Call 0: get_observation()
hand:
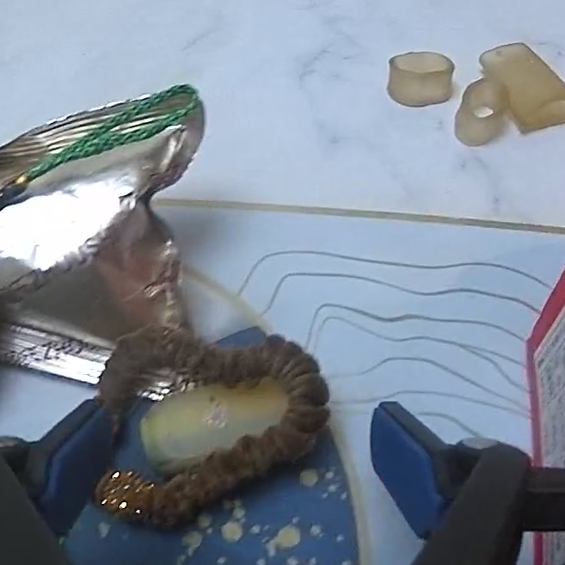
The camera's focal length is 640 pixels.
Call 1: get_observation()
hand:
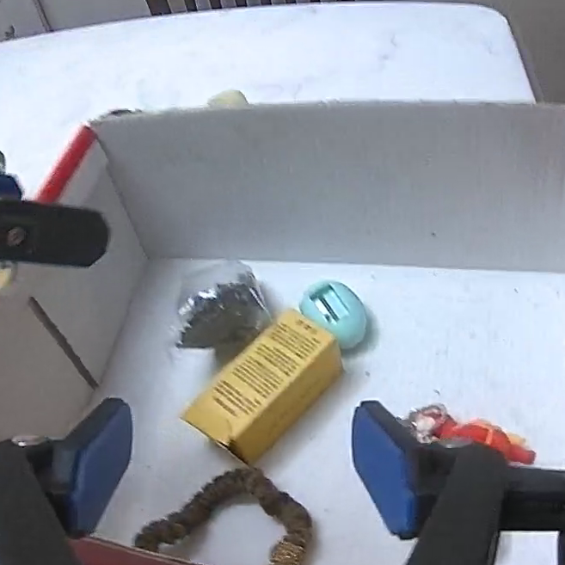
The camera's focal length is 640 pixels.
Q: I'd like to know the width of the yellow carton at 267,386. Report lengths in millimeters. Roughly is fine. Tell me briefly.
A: Roughly 42 mm.
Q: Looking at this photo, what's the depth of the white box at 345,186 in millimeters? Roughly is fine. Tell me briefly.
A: 325 mm or so.
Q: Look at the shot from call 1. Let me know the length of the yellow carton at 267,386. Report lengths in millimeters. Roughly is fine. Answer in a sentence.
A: I'd say 73 mm.
